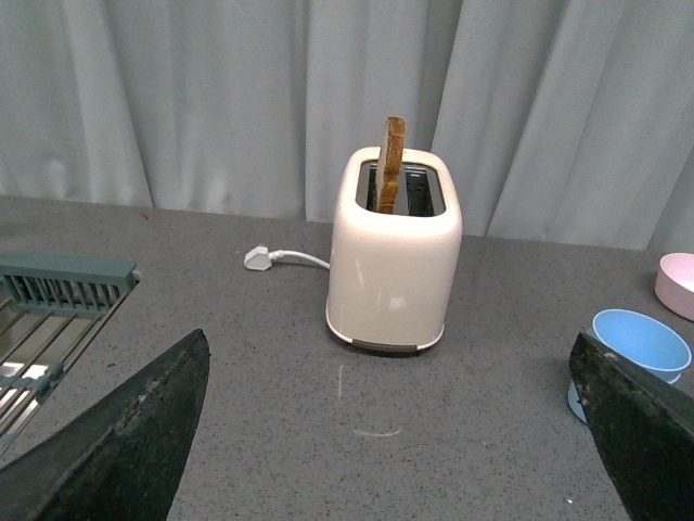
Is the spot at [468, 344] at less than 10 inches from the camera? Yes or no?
no
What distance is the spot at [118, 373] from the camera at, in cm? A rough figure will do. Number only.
44
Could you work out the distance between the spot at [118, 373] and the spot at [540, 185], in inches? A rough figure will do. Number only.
24
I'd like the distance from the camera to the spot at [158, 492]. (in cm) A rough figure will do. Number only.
8
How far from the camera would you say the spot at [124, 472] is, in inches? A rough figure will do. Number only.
3
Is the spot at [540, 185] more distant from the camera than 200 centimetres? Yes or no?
no
